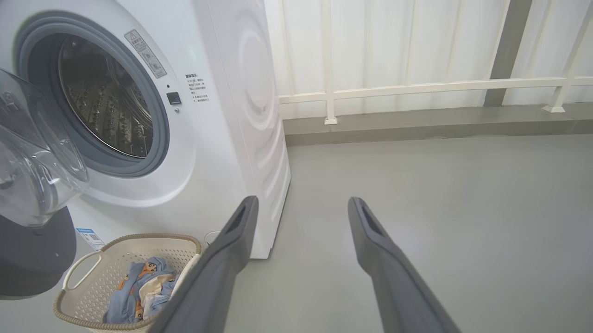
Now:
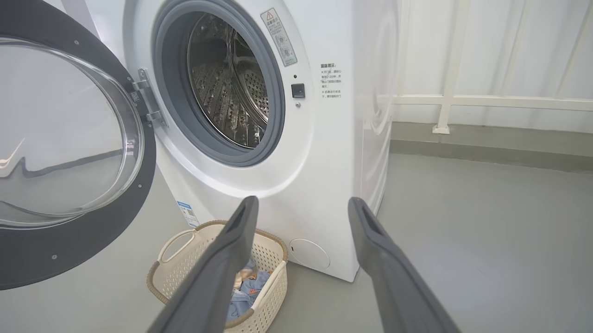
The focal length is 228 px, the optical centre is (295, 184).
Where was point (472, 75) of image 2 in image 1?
[346, 73]
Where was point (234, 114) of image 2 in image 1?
[127, 128]
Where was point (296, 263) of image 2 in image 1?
hidden
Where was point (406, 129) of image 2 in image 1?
[305, 124]
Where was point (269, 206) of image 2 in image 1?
[173, 210]
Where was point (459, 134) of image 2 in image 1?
[345, 122]
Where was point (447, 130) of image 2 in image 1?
[335, 121]
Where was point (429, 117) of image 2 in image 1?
[322, 111]
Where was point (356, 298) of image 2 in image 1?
[273, 271]
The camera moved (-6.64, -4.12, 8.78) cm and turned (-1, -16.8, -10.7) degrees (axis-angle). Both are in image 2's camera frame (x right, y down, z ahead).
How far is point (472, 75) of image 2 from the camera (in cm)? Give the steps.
In image 1: (346, 73)
Lens distortion: too large to triangulate
Depth by eye ≈ 97.0 cm
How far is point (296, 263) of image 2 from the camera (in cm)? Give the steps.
In image 1: hidden, so can't triangulate
Depth by eye ≈ 64.9 cm
